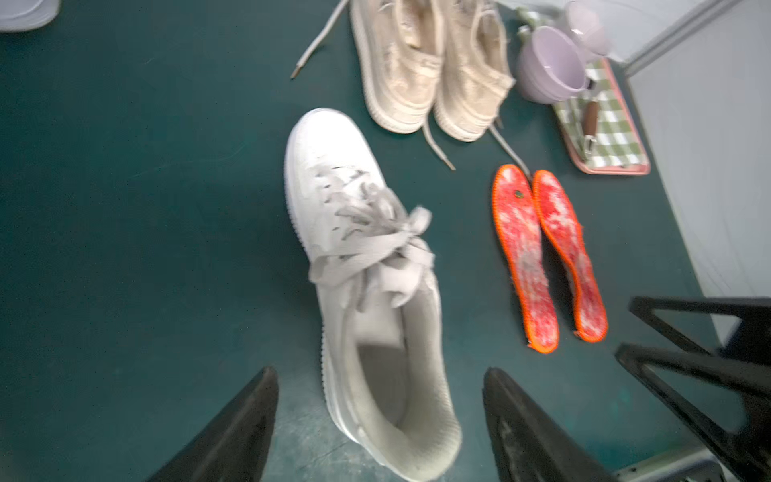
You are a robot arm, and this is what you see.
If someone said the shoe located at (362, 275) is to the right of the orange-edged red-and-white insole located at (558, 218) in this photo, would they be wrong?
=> yes
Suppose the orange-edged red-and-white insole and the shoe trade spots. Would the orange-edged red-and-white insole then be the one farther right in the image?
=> no
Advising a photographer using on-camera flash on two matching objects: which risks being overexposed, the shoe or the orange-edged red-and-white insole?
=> the shoe
